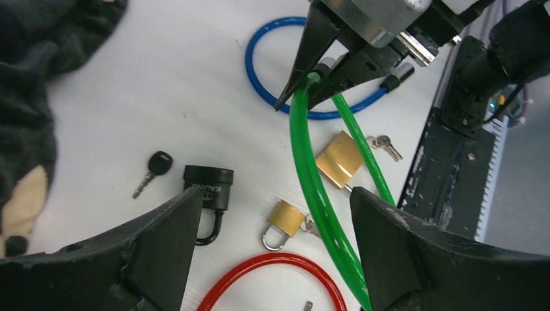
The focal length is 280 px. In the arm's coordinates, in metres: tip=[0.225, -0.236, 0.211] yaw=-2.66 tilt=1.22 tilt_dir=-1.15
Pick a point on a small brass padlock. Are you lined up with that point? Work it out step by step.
Small brass padlock: at (286, 221)
Spot straight below the gripper: (252, 225)
Gap right in the picture ≈ 0.040 m
Gap up in the picture ≈ 0.004 m
Picture right, in the arm's axes = (cos(yaw), sin(yaw)) = (cos(-2.66), sin(-2.66)) = (-0.886, -0.463)
Picture up, in the arm's axes = (-sin(yaw), cos(yaw)) = (0.463, -0.886)
Move = gap right * picture right + gap up * picture up = 0.040 * (-0.886, -0.463) + 0.004 * (0.463, -0.886) = (-0.034, -0.022) m
New position = tip + move = (0.225, -0.236) + (-0.034, -0.022) = (0.191, -0.258) m
Length of the move = sqrt((-0.034)^2 + (-0.022)^2) = 0.040 m
Lined up (within 0.02 m)? 0.040 >= 0.02, so no
